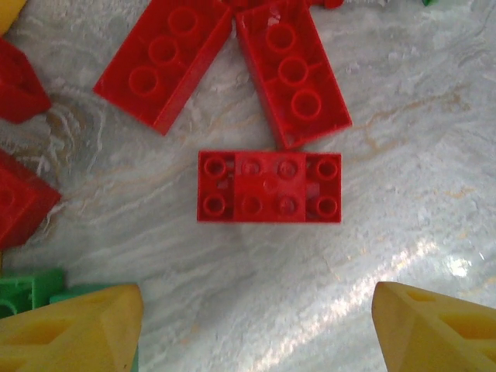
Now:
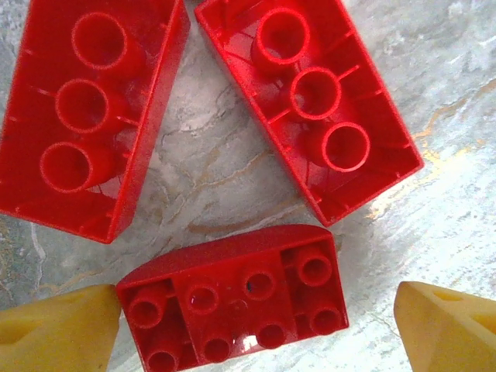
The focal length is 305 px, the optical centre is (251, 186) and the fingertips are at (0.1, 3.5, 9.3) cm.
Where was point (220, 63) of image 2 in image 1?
[243, 50]
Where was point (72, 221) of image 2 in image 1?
[136, 111]
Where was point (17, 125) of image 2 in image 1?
[123, 54]
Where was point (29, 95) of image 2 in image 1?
[135, 40]
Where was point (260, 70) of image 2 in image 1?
[265, 56]
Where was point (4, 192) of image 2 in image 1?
[105, 85]
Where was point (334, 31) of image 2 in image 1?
[310, 43]
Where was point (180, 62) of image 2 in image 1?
[221, 51]
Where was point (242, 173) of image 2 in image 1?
[242, 125]
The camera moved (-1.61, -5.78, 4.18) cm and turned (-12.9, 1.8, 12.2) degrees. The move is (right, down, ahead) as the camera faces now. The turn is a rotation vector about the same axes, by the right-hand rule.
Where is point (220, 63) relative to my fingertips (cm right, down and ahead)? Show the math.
Match in image 1: (243, 50)
Lens distortion: small
Without the rotation = (243, 50) rotated by (12.9, -1.8, -12.2) degrees = (191, -36)
Disparity in y = -36 − 63 = -99 px
Pixels from centre = -36 − 186 = -222 px
Depth = (focal length × move down − pixels from centre × move ahead) ÷ disparity = (305 × (-5.78) − (-222) × 4.18) ÷ (-99) = (-1762.9 − (-927.96)) ÷ (-99) = -834.94 ÷ (-99) = 8.4 cm
Right of the camera = (x − centre x) × depth ÷ focal length = (220 − 251) × 8.4 ÷ 305 = -0.9 cm
Down from the camera = (y − centre y) × depth ÷ focal length = (63 − 186) × 8.4 ÷ 305 = -3.4 cm
Offset = (right, down, depth) − fingertips = (-0.9, -3.4, 8.4) − (0.1, 3.5, 9.3) = (-1.0, -6.9, -0.9) cm
Is that point where the fingertips would close? no
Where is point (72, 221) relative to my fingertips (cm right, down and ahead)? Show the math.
Match in image 1: (136, 111)
Lens distortion: small
Without the rotation = (136, 111) rotated by (12.9, -1.8, -12.2) degrees = (93, 62)
Disparity in y = 62 − 221 = -159 px
Pixels from centre = 62 − 186 = -124 px
Depth = (focal length × move down − pixels from centre × move ahead) ÷ disparity = (305 × (-5.78) − (-124) × 4.18) ÷ (-159) = (-1762.9 − (-518.32)) ÷ (-159) = -1244.58 ÷ (-159) = 7.8 cm
Right of the camera = (x − centre x) × depth ÷ focal length = (72 − 251) × 7.8 ÷ 305 = -4.6 cm
Down from the camera = (y − centre y) × depth ÷ focal length = (221 − 186) × 7.8 ÷ 305 = 0.9 cm
Offset = (right, down, depth) − fingertips = (-4.6, 0.9, 7.8) − (0.1, 3.5, 9.3) = (-4.7, -2.6, -1.5) cm
Is that point where the fingertips would close? no
